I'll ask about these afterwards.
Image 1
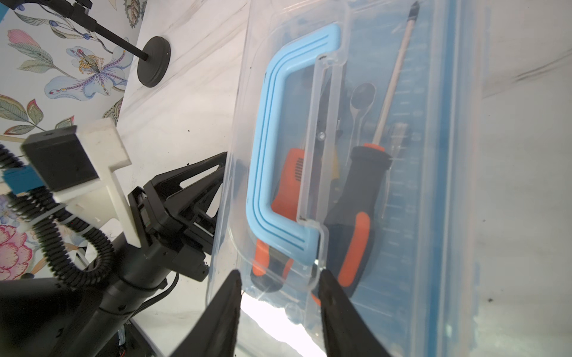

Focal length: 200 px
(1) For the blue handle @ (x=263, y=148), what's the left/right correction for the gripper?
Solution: Left by 0.3 in.
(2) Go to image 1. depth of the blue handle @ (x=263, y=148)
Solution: Approx. 5.1 in.
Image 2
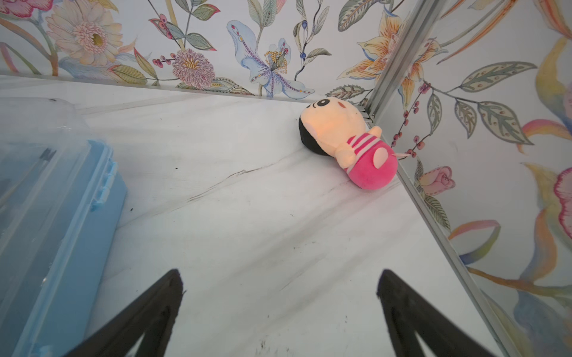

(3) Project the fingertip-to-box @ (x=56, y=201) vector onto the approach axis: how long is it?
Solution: Approx. 3.1 in.
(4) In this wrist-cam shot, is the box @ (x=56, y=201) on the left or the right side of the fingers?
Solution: Left.
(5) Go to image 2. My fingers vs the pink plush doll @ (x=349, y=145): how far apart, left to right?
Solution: Right by 4.6 in.
